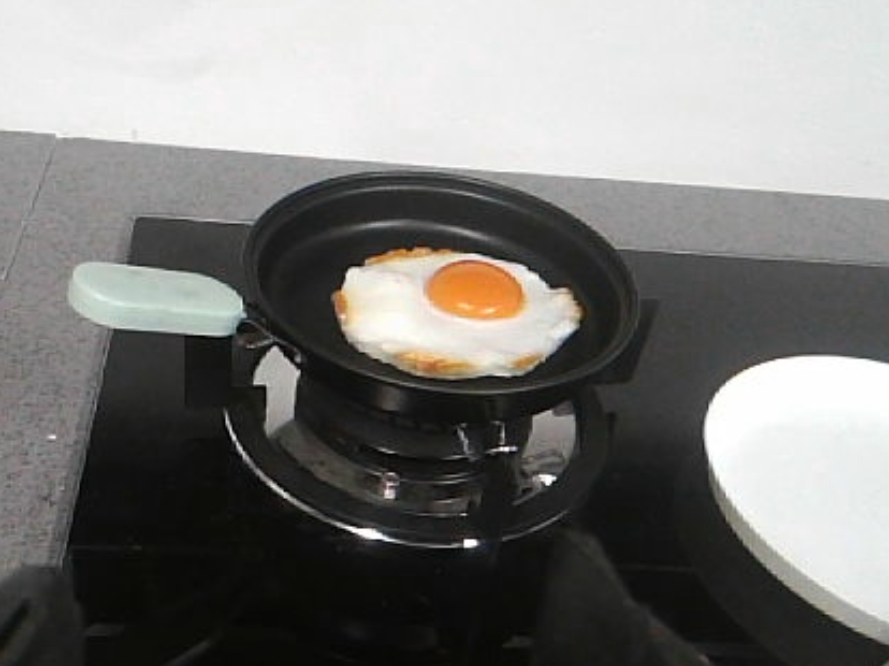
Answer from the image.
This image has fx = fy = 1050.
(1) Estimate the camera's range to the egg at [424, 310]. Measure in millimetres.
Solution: Roughly 432 millimetres from the viewpoint.
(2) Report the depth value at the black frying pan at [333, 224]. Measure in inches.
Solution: 19.0 inches from the camera.
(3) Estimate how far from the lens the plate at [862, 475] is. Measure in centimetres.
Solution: It's about 48.6 centimetres away.
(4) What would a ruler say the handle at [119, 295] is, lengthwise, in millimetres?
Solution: It comes to about 63 millimetres.
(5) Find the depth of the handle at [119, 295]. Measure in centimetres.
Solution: 35.0 centimetres from the camera.
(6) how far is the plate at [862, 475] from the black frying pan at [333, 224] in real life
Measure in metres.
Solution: About 0.268 metres, straight-line.
